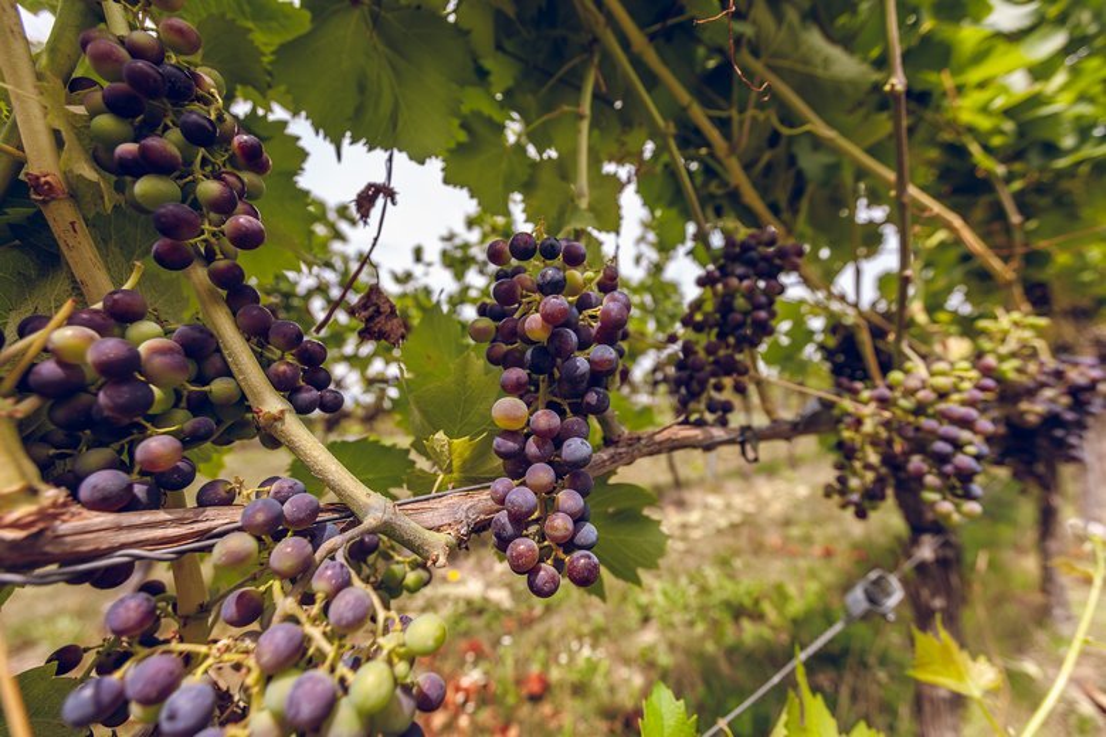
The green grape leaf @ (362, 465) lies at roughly 12.5 inches from the camera.
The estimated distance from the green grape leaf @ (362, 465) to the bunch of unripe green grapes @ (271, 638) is 5.9 inches.
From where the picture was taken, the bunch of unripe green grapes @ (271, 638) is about 6.7 inches away.
